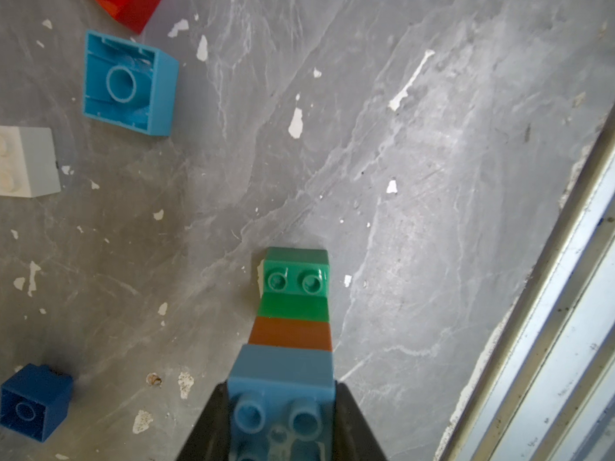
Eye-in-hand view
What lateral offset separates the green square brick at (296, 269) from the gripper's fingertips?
0.4in to the right
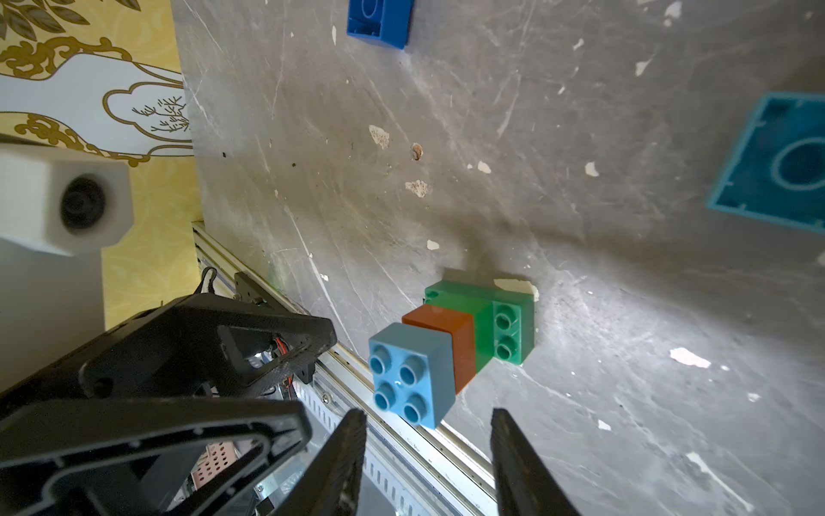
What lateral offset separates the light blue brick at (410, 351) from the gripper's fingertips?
0.2in to the left
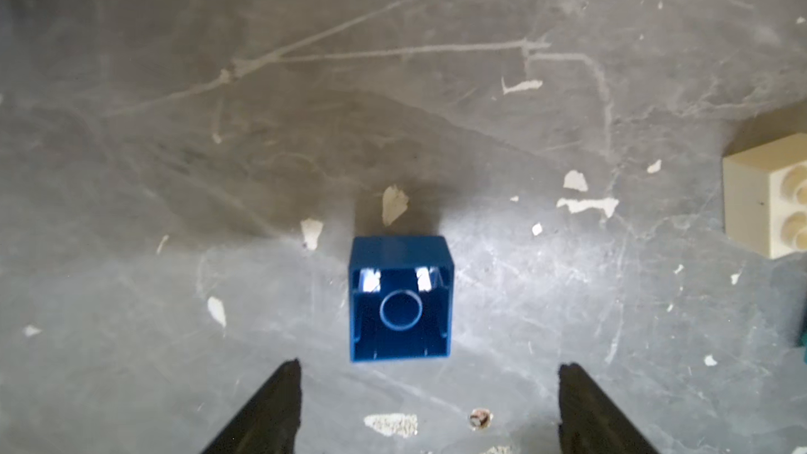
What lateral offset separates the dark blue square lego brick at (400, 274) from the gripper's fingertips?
0.3in to the left
